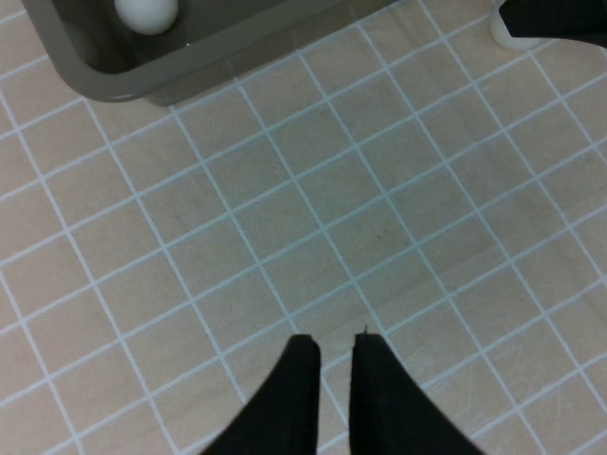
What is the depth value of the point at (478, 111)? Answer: In this image, the depth of the point at (478, 111) is roughly 395 mm.
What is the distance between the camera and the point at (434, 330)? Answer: The camera depth at the point at (434, 330) is 360 mm.
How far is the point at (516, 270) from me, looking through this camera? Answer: The point at (516, 270) sits 369 mm from the camera.
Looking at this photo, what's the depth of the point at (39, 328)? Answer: Looking through the camera, the point at (39, 328) is about 358 mm away.
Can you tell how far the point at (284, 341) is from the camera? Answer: The camera depth at the point at (284, 341) is 357 mm.
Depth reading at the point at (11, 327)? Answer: Looking through the camera, the point at (11, 327) is about 358 mm away.
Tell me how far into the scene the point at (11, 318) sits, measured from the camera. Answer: The point at (11, 318) has a depth from the camera of 359 mm.
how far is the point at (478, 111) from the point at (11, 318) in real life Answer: From the point at (11, 318) to the point at (478, 111) it is 333 mm.
